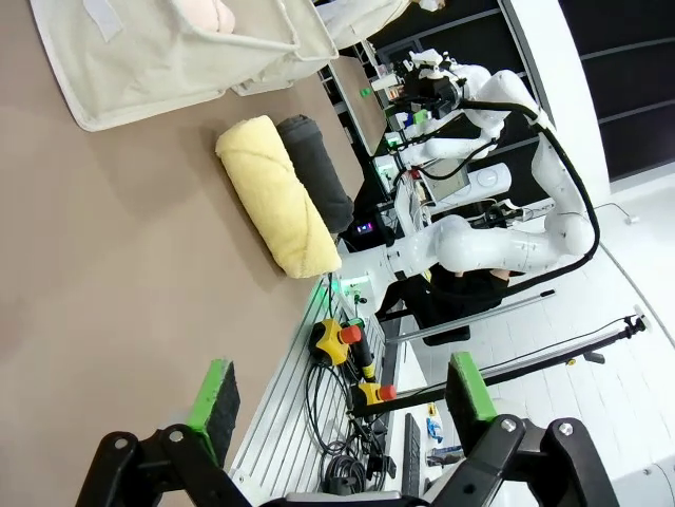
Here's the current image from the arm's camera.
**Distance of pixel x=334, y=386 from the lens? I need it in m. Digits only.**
0.848

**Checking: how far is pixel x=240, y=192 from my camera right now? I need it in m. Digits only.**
0.454

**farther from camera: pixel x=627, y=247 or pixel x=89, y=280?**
pixel x=627, y=247

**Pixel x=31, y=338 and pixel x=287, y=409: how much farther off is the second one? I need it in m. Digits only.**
0.474

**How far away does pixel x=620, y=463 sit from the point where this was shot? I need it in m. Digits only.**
1.644

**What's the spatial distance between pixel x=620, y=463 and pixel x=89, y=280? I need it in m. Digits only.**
2.697

